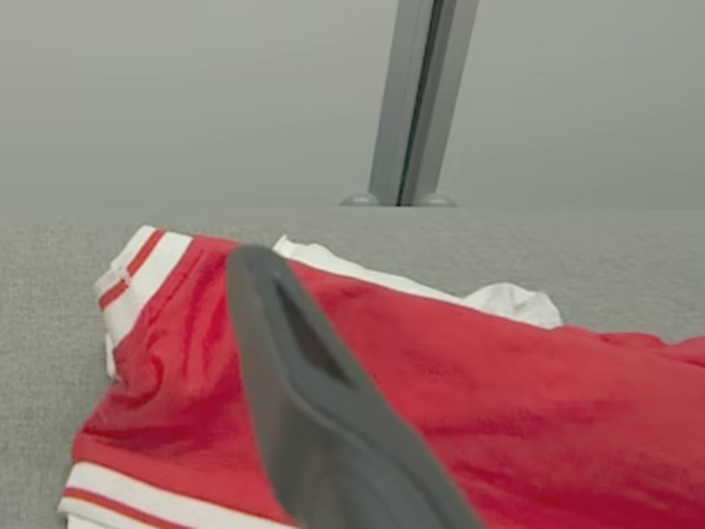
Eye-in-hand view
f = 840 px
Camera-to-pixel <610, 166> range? 0.851 m
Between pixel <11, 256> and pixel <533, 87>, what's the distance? 0.540 m
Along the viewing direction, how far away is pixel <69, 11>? 0.646 m
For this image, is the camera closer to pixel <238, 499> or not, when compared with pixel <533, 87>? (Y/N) Y
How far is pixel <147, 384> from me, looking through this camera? 0.239 m
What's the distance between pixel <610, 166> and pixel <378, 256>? 0.482 m
